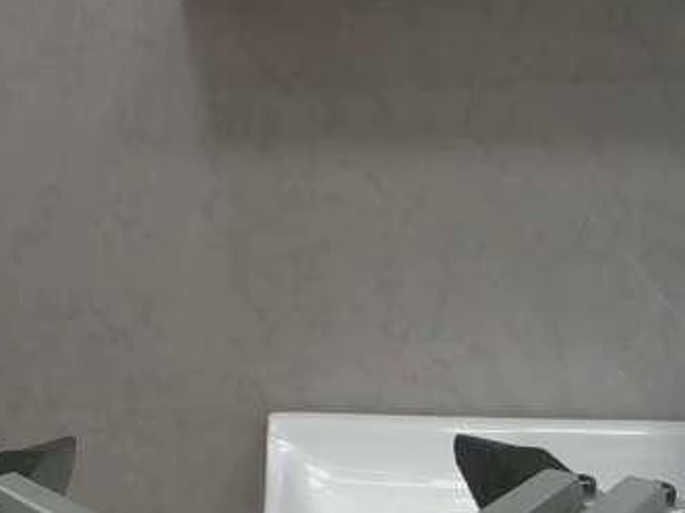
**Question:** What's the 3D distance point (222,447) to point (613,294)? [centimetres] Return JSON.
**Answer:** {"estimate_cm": 37.2}

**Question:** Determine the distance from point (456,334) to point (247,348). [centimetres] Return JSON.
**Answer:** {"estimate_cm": 18.5}

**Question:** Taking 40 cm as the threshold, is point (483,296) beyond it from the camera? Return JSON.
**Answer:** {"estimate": true}

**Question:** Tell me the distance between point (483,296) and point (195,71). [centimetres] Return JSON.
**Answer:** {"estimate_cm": 31.4}

